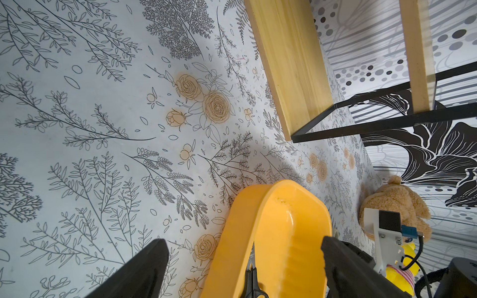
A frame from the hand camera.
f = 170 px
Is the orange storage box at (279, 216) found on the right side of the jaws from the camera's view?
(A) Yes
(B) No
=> (A)
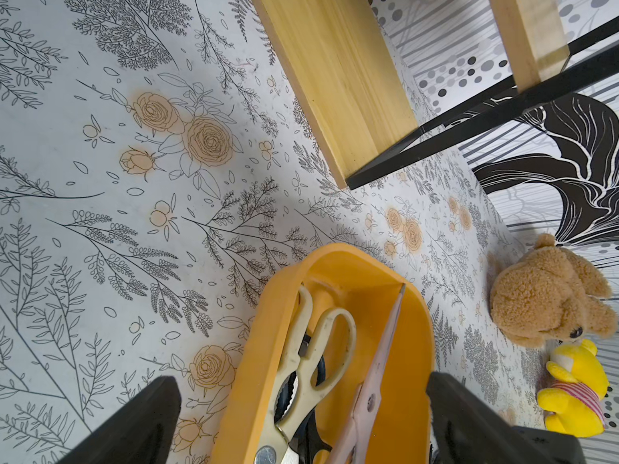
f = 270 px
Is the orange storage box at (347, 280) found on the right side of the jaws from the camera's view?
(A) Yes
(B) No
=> (A)
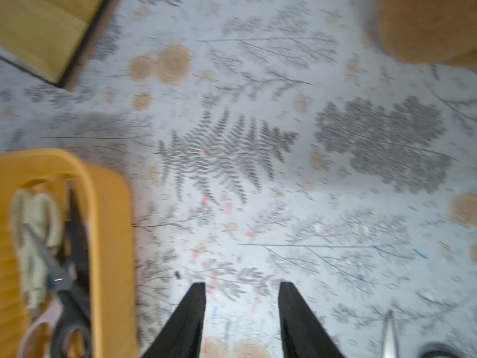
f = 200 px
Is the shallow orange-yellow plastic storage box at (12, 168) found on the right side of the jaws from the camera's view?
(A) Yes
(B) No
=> (B)
